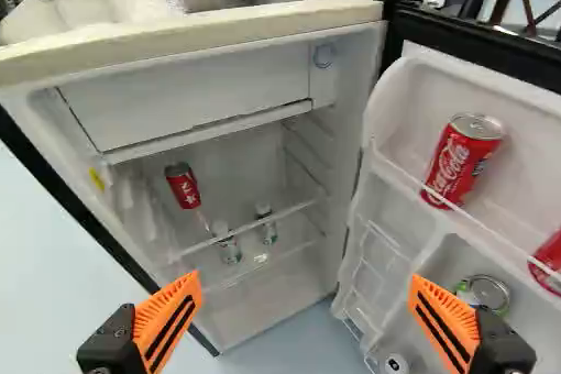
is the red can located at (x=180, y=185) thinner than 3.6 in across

Yes.

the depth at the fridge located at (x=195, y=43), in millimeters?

Approximately 257 mm.

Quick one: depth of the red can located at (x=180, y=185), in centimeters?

58.1 cm, roughly.

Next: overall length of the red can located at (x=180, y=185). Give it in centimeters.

Somewhere around 10.9 cm.

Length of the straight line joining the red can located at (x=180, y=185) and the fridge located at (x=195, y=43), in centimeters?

Best guess: 37.9 cm.

